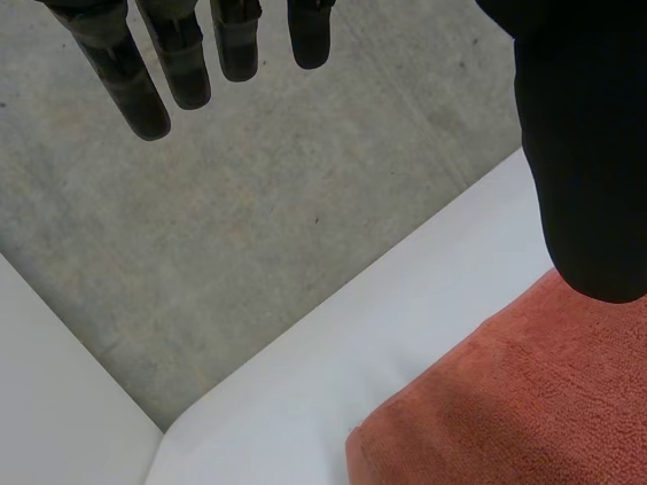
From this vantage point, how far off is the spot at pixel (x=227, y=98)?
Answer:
24.2 inches.
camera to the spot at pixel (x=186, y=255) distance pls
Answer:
24.7 inches.
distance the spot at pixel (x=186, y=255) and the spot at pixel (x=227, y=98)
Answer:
8.8 inches.
